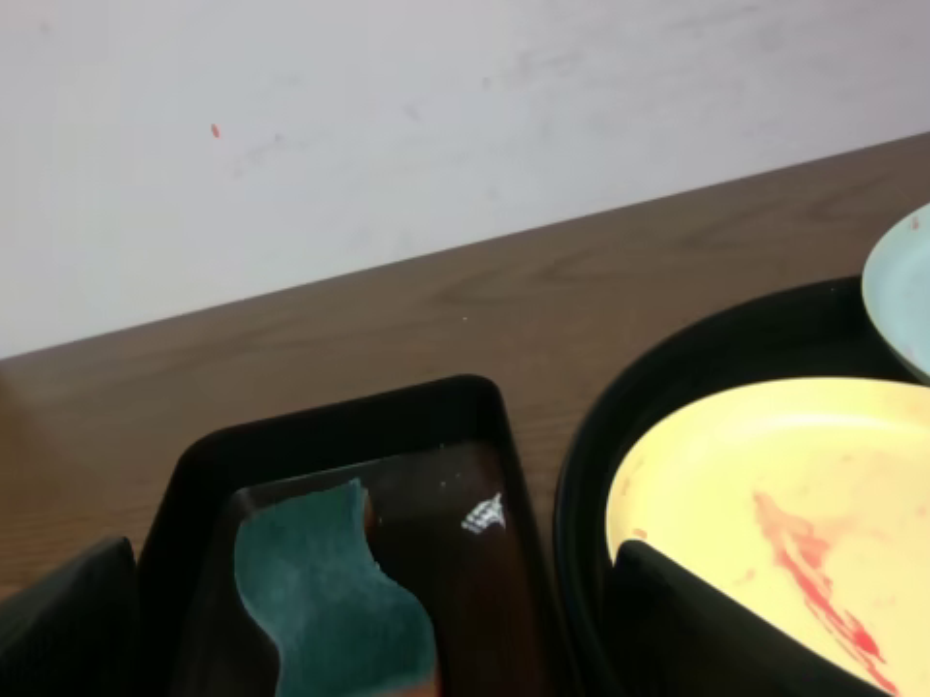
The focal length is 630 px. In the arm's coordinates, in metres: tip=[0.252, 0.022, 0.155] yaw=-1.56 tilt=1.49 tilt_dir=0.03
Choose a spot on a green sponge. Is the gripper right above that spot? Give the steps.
Green sponge: at (343, 622)
Where the gripper would land: below the picture
Gap right in the picture ≈ -0.050 m
Gap up in the picture ≈ 0.099 m
Picture right, in the arm's axes = (cos(yaw), sin(yaw)) = (cos(-1.56), sin(-1.56)) = (0.011, -1.000)
Picture up, in the arm's axes = (-sin(yaw), cos(yaw)) = (1.000, 0.011)
Move = gap right × picture right + gap up × picture up = -0.050 × (0.011, -1.000) + 0.099 × (1.000, 0.011) = (0.098, 0.051) m
Target = tip + move = (0.252, 0.022) + (0.098, 0.051) = (0.350, 0.073) m
Length of the move = √(0.098² + 0.051²) = 0.110 m
Lined up (within 0.02 m)? 0.110 ≥ 0.02, so no
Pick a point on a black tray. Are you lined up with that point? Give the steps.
Black tray: at (791, 335)
Where the gripper would land: below the picture
Gap right in the picture ≈ 0.204 m
Gap up in the picture ≈ 0.245 m
Picture right, in the arm's axes = (cos(yaw), sin(yaw)) = (cos(-1.56), sin(-1.56)) = (0.011, -1.000)
Picture up, in the arm's axes = (-sin(yaw), cos(yaw)) = (1.000, 0.011)
Move = gap right × picture right + gap up × picture up = 0.204 × (0.011, -1.000) + 0.245 × (1.000, 0.011) = (0.247, -0.201) m
Target = tip + move = (0.252, 0.022) + (0.247, -0.201) = (0.499, -0.179) m
Length of the move = √(0.247² + (-0.201)²) = 0.318 m
Lined up (within 0.02 m)? 0.318 ≥ 0.02, so no
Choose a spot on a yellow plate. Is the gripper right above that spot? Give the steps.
Yellow plate: at (801, 484)
Where the gripper would land: below the picture
Gap right in the picture ≈ 0.153 m
Gap up in the picture ≈ 0.142 m
Picture right, in the arm's axes = (cos(yaw), sin(yaw)) = (cos(-1.56), sin(-1.56)) = (0.011, -1.000)
Picture up, in the arm's axes = (-sin(yaw), cos(yaw)) = (1.000, 0.011)
Move = gap right × picture right + gap up × picture up = 0.153 × (0.011, -1.000) + 0.142 × (1.000, 0.011) = (0.144, -0.151) m
Target = tip + move = (0.252, 0.022) + (0.144, -0.151) = (0.396, -0.129) m
Length of the move = √(0.144² + (-0.151)²) = 0.209 m
Lined up (within 0.02 m)? 0.209 ≥ 0.02, so no
